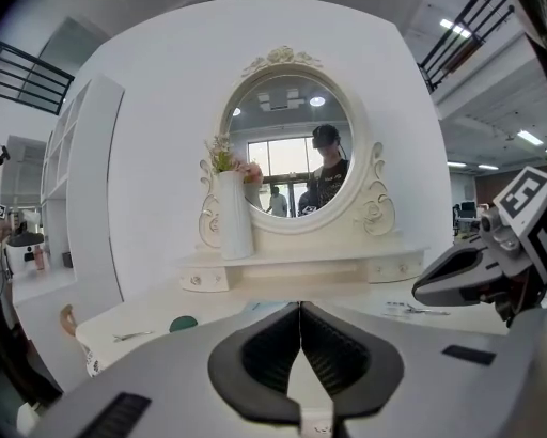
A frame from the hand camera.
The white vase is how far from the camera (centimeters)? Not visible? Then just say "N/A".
roughly 44 cm
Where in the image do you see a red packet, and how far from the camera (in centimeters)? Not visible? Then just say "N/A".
N/A
